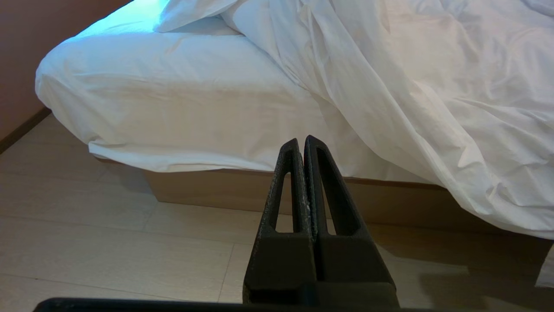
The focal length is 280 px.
What's the z-distance of the wooden floor at 108,242 from the camera?
903 millimeters.

What's the z-distance of pixel 100,182 from the camera?
1073 millimeters.

What's the z-distance of pixel 493,56 from the camera?
505 millimeters.

What's the z-distance of pixel 379,176 from the camera?
635 millimeters.

What's the z-distance of pixel 251,150 from the camera?
681 millimeters.

What's the z-distance of pixel 36,40 from the camera?
1381 millimeters.

What's the length of the vector from pixel 91,147 to the wooden floor at 108,242?
349 millimeters.

distance camera pixel 205,282
799 millimeters.

